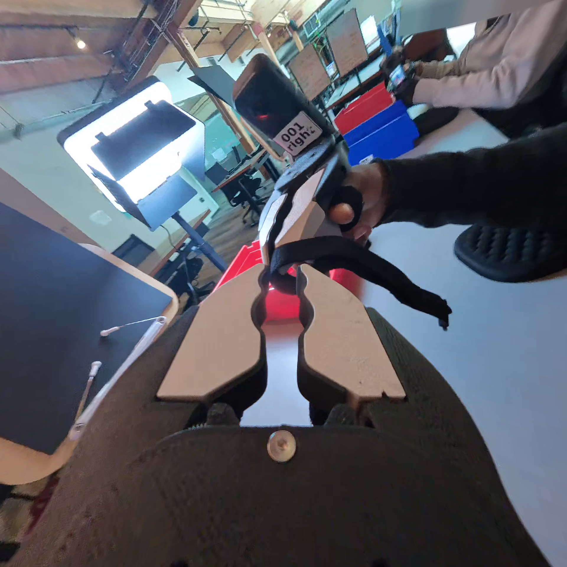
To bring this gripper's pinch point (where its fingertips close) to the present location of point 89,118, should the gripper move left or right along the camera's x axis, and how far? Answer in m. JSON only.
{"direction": "left", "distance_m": 0.309}

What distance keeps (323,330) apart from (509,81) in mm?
962

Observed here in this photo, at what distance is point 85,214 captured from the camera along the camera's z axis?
4.093 m

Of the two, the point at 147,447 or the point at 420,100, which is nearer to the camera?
the point at 147,447

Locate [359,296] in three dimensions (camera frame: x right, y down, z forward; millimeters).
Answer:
(137, 23, 431)

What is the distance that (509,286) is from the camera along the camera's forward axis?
296mm

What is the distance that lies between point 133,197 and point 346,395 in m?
0.712

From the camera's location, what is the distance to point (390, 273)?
143 millimetres

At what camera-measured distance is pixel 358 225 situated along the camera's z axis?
230 millimetres

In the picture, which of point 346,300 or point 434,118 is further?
point 434,118

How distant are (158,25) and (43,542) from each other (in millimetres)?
6340

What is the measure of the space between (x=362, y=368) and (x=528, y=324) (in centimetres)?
30.7

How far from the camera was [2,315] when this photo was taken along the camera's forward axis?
1.197 feet

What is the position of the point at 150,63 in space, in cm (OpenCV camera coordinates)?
(-254.0, -421.3, 455.3)

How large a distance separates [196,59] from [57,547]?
622.0 cm

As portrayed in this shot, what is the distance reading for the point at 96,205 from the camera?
424.8 centimetres

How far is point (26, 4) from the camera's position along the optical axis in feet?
7.968

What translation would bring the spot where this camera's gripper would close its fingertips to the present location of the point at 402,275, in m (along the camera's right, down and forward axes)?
(0.072, 0.004, 0.001)

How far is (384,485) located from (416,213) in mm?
270

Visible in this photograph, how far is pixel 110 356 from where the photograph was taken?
1.330ft

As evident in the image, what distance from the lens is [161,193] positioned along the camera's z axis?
0.659m

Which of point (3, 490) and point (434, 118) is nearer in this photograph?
point (434, 118)

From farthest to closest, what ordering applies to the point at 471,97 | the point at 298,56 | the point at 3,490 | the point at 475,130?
the point at 298,56, the point at 3,490, the point at 471,97, the point at 475,130

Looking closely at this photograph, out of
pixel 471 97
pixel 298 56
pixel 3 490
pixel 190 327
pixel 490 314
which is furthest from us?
pixel 298 56

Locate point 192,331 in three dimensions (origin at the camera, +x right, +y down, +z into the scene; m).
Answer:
(-0.032, 0.017, 0.083)

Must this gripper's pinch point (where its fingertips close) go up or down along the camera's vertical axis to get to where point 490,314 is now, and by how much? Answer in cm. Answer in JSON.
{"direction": "down", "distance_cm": 4.6}

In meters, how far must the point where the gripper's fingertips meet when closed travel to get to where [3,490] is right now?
1.743
